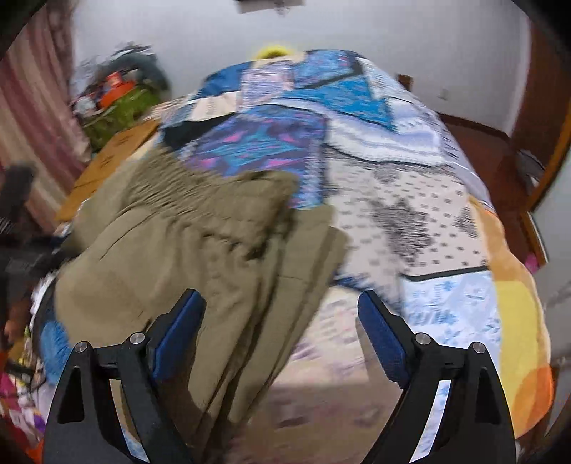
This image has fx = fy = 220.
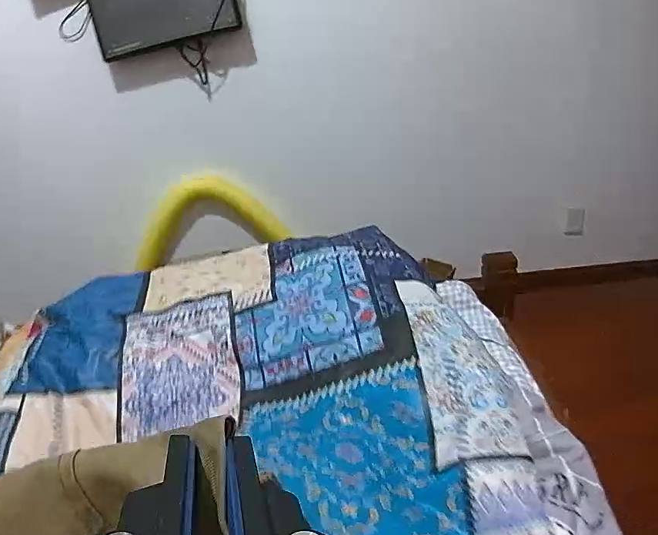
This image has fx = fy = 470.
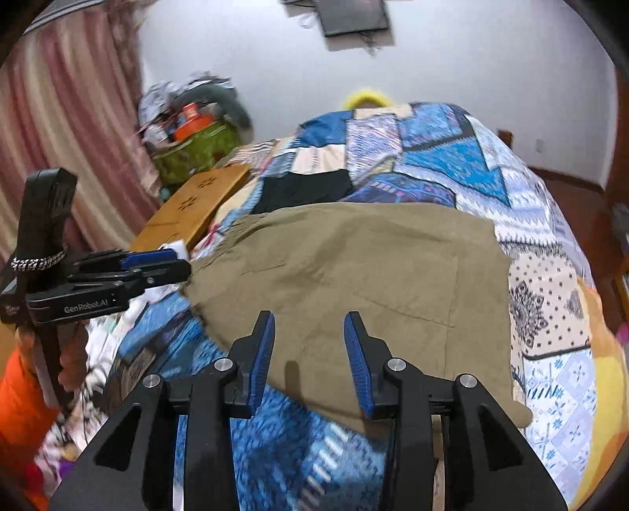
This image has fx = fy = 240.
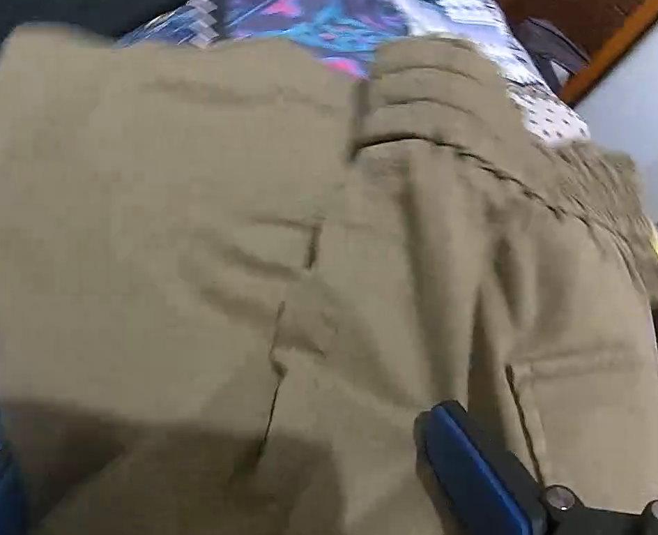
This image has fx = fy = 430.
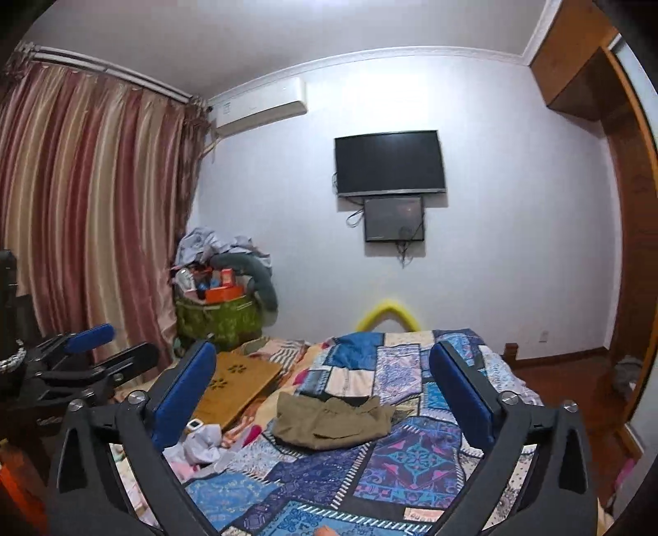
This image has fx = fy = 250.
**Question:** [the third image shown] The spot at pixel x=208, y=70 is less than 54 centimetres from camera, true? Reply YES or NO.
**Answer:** NO

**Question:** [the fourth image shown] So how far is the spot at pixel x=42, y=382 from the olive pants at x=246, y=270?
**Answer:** about 6.1 centimetres

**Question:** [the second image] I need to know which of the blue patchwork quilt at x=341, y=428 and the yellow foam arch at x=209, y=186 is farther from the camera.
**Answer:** the yellow foam arch

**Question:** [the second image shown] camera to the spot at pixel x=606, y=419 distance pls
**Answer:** about 113.8 centimetres

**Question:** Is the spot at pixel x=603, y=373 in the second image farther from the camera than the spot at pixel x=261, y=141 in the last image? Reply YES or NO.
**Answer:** NO

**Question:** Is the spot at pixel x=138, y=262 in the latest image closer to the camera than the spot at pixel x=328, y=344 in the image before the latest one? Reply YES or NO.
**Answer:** NO

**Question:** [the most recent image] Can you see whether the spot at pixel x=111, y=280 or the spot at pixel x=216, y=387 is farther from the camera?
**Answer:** the spot at pixel x=111, y=280

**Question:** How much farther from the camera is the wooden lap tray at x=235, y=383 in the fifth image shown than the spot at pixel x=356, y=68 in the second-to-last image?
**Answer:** 59.6 centimetres

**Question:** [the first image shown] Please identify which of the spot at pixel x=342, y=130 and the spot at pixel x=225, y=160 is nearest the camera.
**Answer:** the spot at pixel x=225, y=160

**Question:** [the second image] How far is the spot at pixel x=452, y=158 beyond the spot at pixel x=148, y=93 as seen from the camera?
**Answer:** about 18.9 centimetres

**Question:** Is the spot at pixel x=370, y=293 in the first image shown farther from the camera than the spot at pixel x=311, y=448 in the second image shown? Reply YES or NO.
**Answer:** NO

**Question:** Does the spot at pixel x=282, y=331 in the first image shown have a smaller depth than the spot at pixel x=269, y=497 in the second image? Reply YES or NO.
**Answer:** NO

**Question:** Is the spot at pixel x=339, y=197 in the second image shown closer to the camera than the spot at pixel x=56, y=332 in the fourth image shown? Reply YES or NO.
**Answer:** NO

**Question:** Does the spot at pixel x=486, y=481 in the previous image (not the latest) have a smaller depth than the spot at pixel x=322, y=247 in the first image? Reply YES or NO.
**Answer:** YES

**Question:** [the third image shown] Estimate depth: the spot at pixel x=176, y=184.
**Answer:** about 162.6 centimetres

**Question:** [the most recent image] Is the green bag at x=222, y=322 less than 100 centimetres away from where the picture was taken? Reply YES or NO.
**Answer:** NO

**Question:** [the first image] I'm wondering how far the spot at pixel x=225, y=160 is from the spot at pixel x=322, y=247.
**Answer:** about 17.9 centimetres

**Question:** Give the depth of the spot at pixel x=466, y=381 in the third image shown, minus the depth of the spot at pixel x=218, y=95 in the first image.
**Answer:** -54.6 centimetres

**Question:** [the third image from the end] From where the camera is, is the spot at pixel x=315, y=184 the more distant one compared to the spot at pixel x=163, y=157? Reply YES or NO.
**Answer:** NO

